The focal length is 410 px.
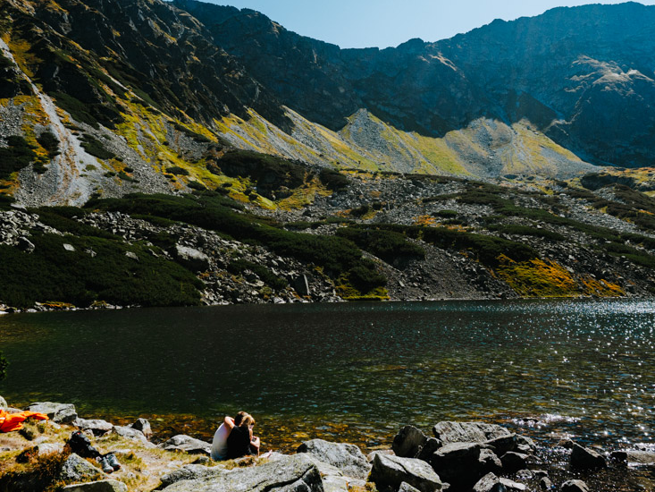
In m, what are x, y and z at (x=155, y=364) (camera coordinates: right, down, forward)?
(-11.63, 8.06, 29.37)

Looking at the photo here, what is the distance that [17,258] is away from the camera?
58.4 metres

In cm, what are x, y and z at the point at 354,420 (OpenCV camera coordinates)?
(125, 776, 1863)

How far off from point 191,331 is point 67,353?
1230 cm

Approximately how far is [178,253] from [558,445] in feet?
237

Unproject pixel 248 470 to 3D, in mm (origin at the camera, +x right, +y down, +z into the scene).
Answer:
(-1740, 5076, 9677)

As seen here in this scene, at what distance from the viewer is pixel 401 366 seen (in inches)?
1113

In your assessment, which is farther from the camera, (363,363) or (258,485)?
(363,363)

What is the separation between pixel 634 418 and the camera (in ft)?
58.1

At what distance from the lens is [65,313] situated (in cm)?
5233

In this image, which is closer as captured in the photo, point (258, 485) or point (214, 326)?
point (258, 485)

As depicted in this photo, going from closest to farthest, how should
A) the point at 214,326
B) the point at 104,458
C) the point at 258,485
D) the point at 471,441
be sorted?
the point at 258,485 < the point at 104,458 < the point at 471,441 < the point at 214,326

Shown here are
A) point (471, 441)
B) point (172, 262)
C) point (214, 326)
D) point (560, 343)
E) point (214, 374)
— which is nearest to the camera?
point (471, 441)

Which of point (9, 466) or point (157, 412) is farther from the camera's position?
point (157, 412)

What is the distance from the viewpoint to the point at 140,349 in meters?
33.9

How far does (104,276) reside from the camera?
208 feet

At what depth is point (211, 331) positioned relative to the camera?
4292 centimetres

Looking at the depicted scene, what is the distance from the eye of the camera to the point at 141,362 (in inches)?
1171

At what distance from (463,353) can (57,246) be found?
61.7 metres

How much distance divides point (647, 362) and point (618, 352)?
12.5 feet

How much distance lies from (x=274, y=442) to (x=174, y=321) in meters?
35.5

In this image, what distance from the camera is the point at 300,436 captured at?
17.2 m

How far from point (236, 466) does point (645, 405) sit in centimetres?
1953
